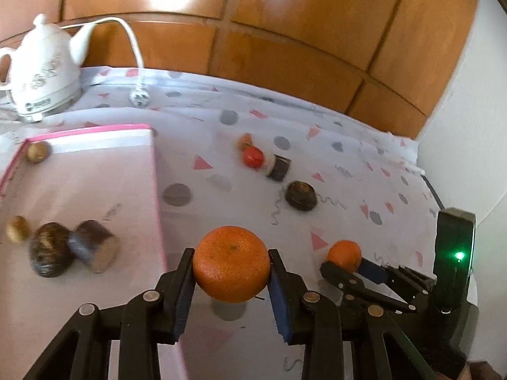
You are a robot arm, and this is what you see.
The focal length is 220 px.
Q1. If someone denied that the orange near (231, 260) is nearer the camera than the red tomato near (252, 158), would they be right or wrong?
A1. wrong

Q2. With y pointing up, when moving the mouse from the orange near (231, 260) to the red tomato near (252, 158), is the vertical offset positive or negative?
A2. positive

